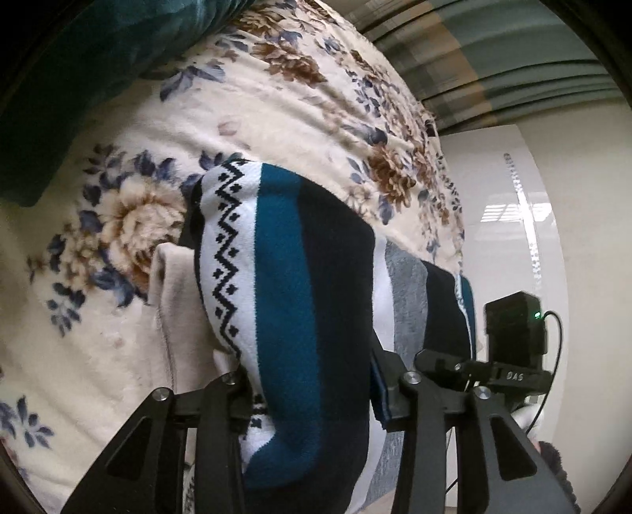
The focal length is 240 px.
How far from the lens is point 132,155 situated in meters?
0.160

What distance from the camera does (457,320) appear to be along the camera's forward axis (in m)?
0.238

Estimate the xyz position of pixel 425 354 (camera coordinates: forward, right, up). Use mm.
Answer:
(197, 95, -79)

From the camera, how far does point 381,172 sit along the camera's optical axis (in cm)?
44.0

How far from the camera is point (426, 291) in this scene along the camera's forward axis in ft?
0.720

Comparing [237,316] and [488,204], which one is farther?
[488,204]

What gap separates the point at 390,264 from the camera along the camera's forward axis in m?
0.183

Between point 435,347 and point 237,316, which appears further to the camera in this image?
point 435,347

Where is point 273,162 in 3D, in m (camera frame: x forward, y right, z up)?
(0.272, -0.060, 0.130)

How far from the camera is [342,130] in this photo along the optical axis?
0.372 m

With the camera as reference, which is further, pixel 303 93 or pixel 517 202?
pixel 517 202

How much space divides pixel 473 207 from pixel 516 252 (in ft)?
0.941

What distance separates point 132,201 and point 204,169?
0.084m

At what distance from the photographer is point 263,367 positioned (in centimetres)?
7.7

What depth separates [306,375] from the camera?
0.077 m

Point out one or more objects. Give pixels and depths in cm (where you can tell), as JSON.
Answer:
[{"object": "floral blanket", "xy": [119, 222], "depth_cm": 15.4}, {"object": "glossy white floor", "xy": [553, 245]}, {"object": "cream cloth", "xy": [174, 301]}, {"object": "striped knit sweater", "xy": [300, 277], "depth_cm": 8.4}]

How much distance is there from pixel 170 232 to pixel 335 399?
19.9cm
